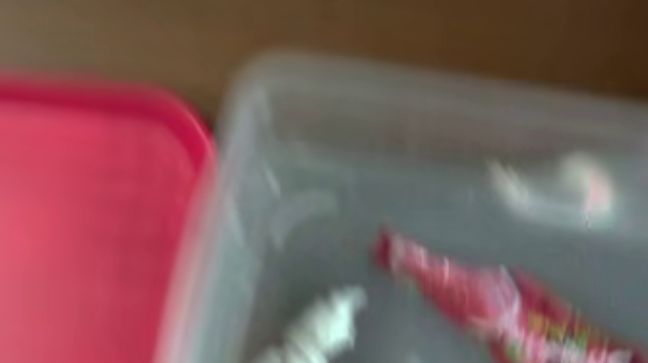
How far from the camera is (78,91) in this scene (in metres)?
0.353

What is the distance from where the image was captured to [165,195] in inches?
13.30

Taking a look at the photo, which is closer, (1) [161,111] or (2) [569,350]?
(2) [569,350]

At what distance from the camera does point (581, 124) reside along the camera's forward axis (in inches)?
11.40

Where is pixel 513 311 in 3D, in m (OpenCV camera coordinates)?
(0.089, 0.063, 0.323)

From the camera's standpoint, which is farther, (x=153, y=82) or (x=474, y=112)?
(x=153, y=82)

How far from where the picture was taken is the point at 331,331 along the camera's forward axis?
311 mm

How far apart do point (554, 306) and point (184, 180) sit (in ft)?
0.653

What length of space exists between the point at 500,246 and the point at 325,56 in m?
0.144

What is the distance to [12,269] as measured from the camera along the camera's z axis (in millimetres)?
316

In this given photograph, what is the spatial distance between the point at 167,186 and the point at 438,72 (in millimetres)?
170

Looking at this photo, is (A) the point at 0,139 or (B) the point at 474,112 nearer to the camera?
(B) the point at 474,112

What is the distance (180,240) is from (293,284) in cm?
6.4

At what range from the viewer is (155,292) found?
1.049ft

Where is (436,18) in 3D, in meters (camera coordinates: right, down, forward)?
(0.065, -0.098, 0.395)

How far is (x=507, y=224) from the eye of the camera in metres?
0.345

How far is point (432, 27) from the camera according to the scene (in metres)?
0.392

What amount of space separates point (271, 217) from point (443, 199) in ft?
0.295

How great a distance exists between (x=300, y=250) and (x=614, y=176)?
154 millimetres

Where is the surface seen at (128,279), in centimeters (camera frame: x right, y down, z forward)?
(-10.3, 5.2, 32.1)

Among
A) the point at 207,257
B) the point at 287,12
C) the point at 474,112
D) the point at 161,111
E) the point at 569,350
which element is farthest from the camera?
the point at 287,12

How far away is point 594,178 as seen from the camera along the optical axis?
326 mm

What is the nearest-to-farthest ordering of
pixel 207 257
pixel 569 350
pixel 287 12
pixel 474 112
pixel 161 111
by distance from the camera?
pixel 207 257 < pixel 474 112 < pixel 569 350 < pixel 161 111 < pixel 287 12
